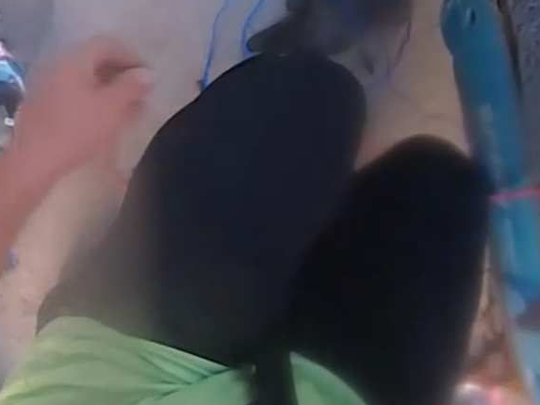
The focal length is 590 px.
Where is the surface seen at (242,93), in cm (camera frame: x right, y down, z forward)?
(-2.7, -9.8, 52.4)

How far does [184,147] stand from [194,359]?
0.190 metres

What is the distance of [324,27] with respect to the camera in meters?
0.788

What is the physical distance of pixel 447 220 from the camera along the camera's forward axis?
0.591 m

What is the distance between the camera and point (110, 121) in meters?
0.432

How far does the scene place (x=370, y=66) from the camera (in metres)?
0.813

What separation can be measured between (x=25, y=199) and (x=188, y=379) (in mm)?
187

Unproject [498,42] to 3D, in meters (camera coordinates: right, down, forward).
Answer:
(0.200, -0.143, 0.545)

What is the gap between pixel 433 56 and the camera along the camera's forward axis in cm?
78.4

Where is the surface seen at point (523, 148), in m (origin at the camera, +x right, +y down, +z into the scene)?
(0.222, -0.049, 0.550)

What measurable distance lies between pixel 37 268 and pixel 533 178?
0.615 m

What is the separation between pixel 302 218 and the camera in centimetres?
54.1

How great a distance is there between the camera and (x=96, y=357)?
0.443 m

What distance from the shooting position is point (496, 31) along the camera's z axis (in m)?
0.544

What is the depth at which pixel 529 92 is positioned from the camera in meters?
0.518
